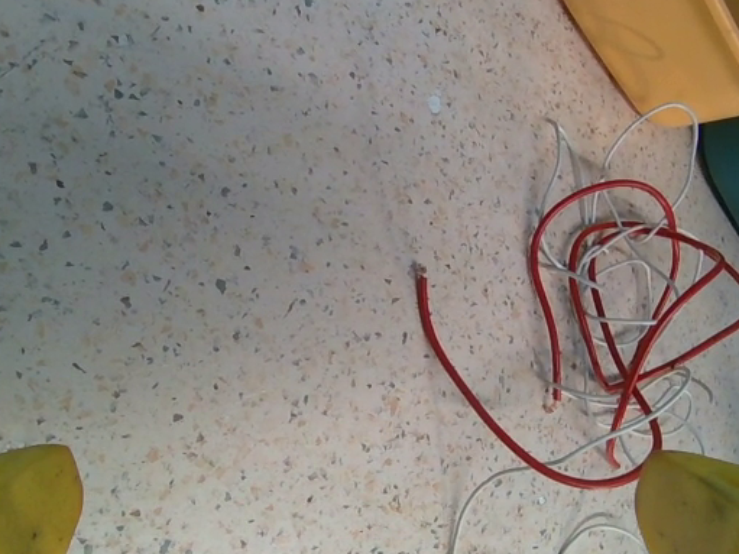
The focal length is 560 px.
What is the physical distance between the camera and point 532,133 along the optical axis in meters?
0.261

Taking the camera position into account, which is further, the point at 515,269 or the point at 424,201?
the point at 515,269

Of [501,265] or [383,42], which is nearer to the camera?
[383,42]

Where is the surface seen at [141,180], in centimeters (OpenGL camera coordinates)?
(-6.4, 2.7, -15.6)

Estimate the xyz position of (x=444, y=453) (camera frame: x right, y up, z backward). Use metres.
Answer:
(0.028, -0.067, -0.215)

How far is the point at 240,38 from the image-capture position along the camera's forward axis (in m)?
0.177

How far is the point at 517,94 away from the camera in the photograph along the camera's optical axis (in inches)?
10.12

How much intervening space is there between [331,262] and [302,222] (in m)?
0.017

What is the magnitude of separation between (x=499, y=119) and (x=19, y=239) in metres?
0.192

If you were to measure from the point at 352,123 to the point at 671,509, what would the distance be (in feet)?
0.508

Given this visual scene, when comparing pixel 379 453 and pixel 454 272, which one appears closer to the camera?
pixel 379 453

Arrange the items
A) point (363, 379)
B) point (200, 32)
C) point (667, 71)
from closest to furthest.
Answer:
point (200, 32) → point (363, 379) → point (667, 71)

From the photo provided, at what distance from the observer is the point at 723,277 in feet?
1.209

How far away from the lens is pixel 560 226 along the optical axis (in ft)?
0.883

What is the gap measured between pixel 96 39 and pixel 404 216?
0.116 meters

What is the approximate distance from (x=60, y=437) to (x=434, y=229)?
145 millimetres

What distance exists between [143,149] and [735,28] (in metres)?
0.246

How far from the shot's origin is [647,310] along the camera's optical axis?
309mm

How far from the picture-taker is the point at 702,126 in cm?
36.0

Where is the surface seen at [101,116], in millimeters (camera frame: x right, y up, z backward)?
(-73, 44, -151)

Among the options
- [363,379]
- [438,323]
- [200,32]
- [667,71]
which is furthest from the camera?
[667,71]

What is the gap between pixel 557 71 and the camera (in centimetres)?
27.7

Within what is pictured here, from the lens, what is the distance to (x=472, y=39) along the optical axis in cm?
24.2
